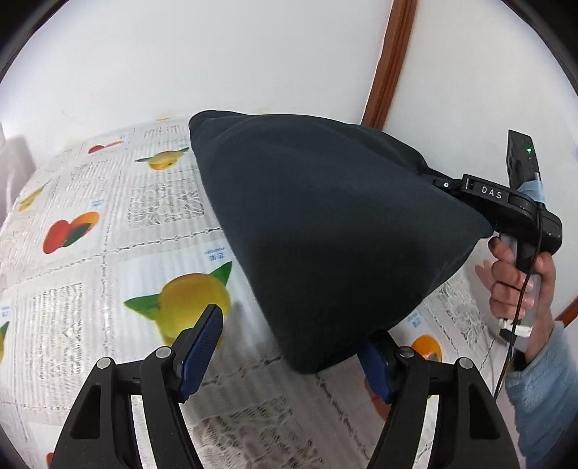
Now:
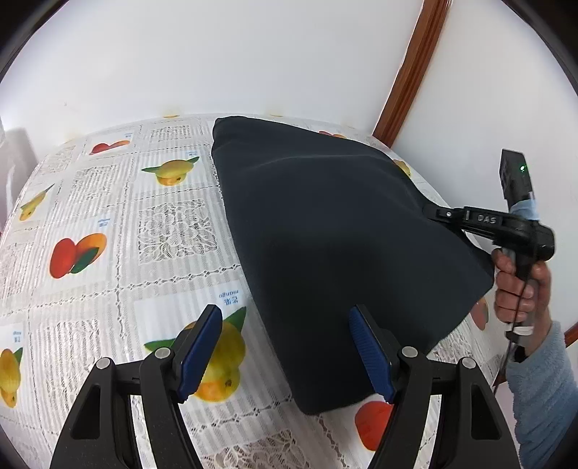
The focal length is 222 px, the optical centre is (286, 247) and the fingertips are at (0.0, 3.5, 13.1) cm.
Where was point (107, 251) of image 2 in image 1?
[99, 224]
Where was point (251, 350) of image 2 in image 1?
[237, 303]
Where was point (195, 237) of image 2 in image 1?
[183, 206]
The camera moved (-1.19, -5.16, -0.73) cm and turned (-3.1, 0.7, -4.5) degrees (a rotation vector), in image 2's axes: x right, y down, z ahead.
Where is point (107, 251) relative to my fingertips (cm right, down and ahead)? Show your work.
Same point in image 1: (99, 224)
Lens distortion: too large to triangulate
Estimated depth ≈ 17.1 cm
Right of the camera ≈ -18.1 cm
Down from the camera ≈ 0.3 cm
From the fingertips = (right, down, depth) - fingertips = (-18.1, 0.3, 17.1) - (0.0, 3.5, 13.1) = (-18.1, -3.2, 4.0) cm
Between the fingers? no
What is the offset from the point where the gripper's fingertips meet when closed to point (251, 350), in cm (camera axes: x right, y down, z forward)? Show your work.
Same point in image 1: (237, 303)
Lens distortion: too large to triangulate
Estimated depth ≈ 15.6 cm
Right of the camera ≈ -2.6 cm
Down from the camera ≈ 7.9 cm
From the fingertips = (right, down, depth) - fingertips = (-2.6, 7.9, 15.6) - (0.0, 3.5, 13.1) = (-2.6, 4.4, 2.5) cm
Between the fingers? no
